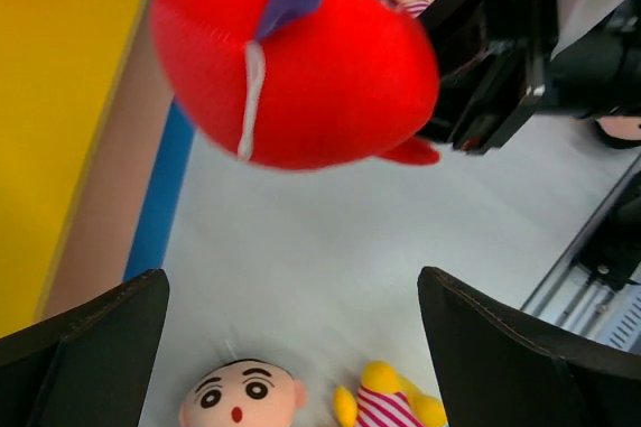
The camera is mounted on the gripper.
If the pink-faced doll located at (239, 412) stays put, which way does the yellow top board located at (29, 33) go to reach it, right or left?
Right
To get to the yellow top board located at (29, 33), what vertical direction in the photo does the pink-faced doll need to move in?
Up
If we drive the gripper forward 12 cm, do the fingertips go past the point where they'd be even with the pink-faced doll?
Yes
